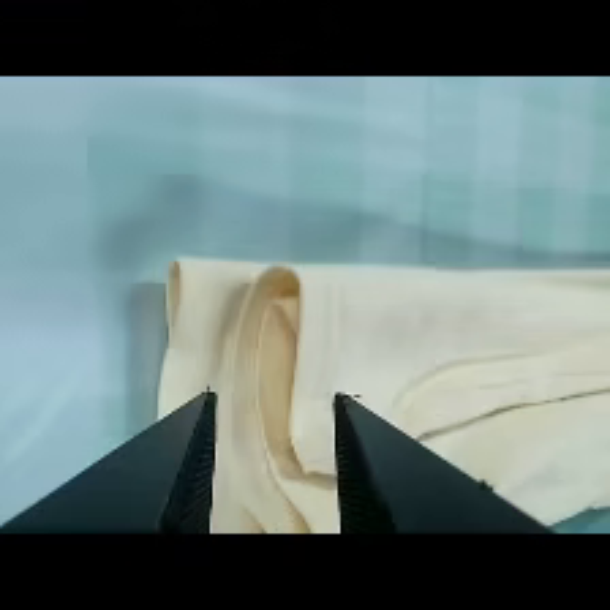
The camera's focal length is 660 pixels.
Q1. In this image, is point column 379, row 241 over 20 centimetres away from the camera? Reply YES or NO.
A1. YES

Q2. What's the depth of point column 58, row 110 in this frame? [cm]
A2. 19.7

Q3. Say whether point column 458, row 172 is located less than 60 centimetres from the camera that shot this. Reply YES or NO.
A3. YES

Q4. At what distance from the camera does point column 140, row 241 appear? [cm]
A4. 22.0

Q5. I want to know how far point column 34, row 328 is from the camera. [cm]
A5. 20.2

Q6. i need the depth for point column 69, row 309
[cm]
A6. 20.8

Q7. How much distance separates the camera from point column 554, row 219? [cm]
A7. 38.4

